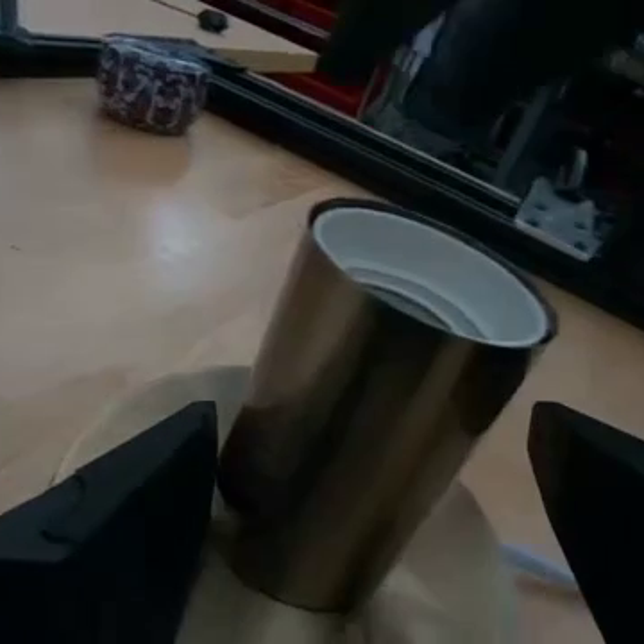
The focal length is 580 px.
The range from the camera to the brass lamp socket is 0.093m.
